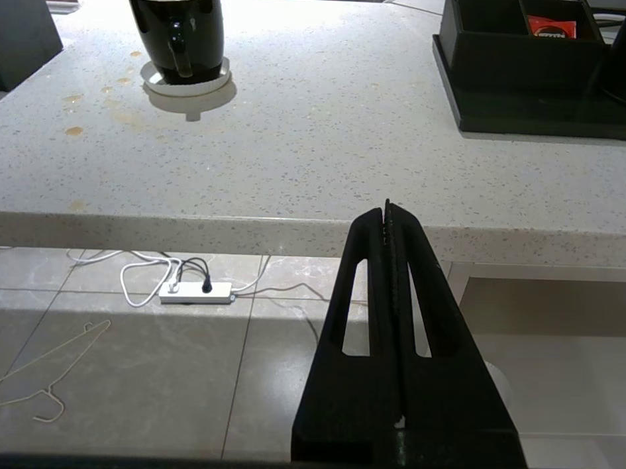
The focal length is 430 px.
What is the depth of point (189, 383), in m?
1.12
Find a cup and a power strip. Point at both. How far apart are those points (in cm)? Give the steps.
Cup: at (178, 21), depth ~ 40.6 cm
Power strip: at (187, 294), depth ~ 130.2 cm
Difference in the image plane ~ 51.2 cm
Depth difference = 130.2 - 40.6 = 89.6 cm
Straight-line distance = sqrt(difference in the image plane**2 + depth difference**2) = sqrt(51.2**2 + 89.6**2) = 103.2 cm
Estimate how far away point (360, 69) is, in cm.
51.5
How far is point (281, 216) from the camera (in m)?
0.32
